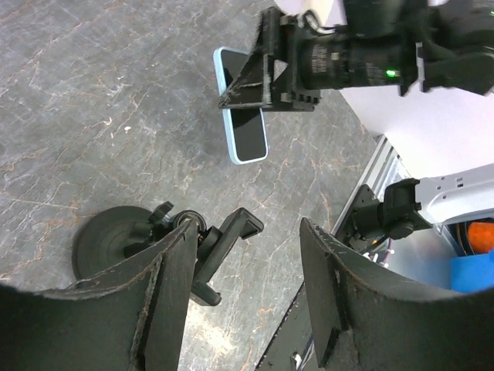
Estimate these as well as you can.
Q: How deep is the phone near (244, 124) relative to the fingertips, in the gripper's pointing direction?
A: 24.0 centimeters
